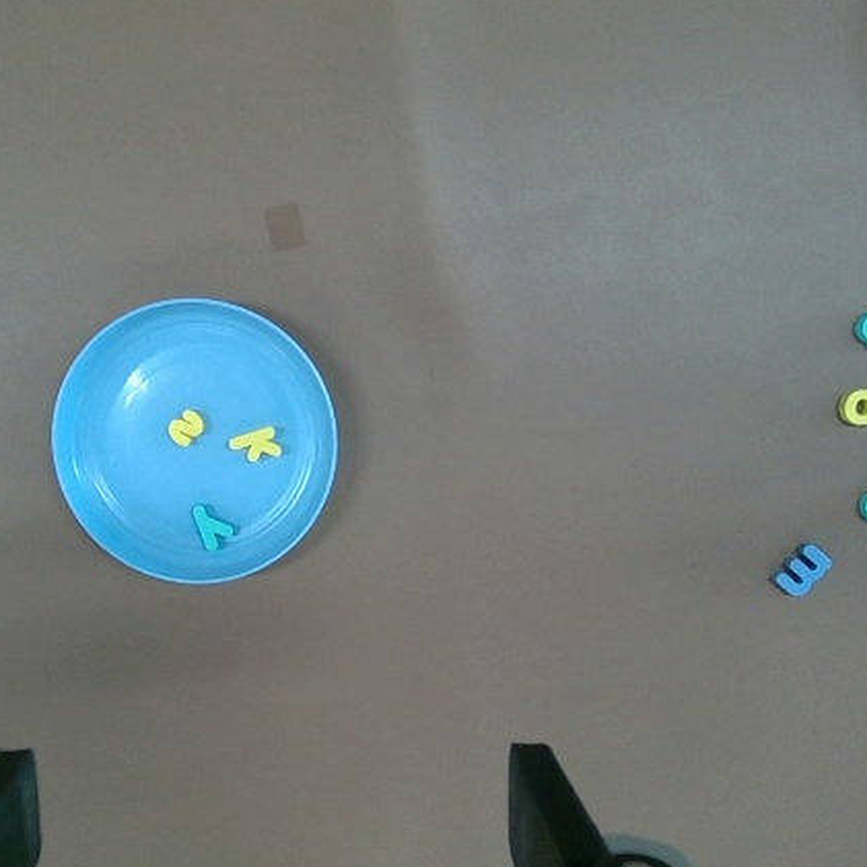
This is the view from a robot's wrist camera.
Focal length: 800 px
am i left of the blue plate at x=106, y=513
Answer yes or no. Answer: no
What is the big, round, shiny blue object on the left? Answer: It is a blue plate.
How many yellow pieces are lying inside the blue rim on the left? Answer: There are two yellow pieces there.
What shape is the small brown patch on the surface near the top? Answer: Roughly rectangular
